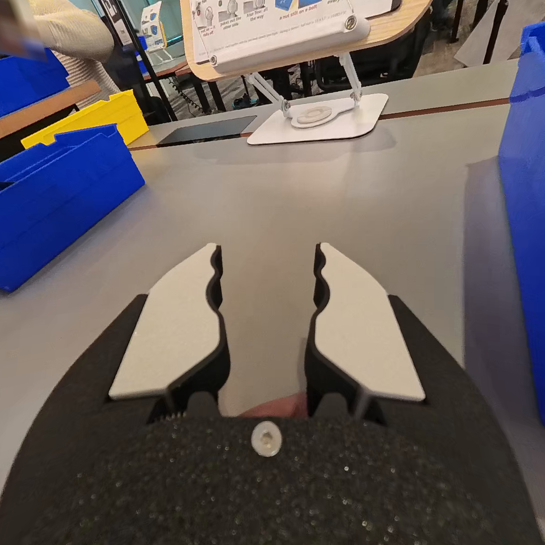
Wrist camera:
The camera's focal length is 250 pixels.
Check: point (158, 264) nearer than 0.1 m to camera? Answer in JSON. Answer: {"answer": false}
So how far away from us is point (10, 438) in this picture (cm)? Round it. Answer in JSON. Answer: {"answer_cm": 20}
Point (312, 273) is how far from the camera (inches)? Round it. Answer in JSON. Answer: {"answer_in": 9}
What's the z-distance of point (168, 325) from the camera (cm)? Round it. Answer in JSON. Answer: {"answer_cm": 8}
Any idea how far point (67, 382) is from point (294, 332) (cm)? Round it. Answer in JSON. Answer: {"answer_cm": 15}
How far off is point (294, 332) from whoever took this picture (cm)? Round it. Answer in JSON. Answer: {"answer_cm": 19}
